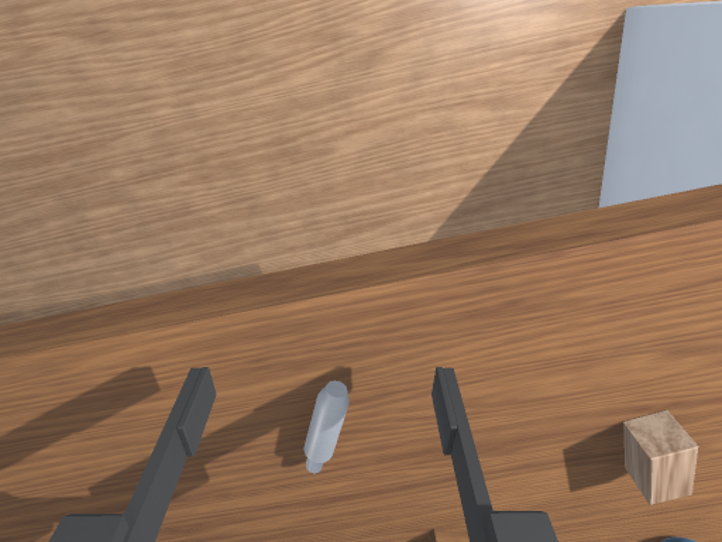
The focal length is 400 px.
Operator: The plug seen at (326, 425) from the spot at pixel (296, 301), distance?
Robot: around 5.7 centimeters
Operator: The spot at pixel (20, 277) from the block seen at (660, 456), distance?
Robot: around 118.8 centimeters
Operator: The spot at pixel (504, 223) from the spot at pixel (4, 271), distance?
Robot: around 115.4 centimeters
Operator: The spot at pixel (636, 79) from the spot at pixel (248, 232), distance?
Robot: around 81.3 centimeters
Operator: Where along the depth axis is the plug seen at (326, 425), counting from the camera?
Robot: around 16.8 centimeters
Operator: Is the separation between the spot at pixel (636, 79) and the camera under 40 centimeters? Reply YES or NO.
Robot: NO
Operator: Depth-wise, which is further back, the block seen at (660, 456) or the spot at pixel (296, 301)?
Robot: the block seen at (660, 456)
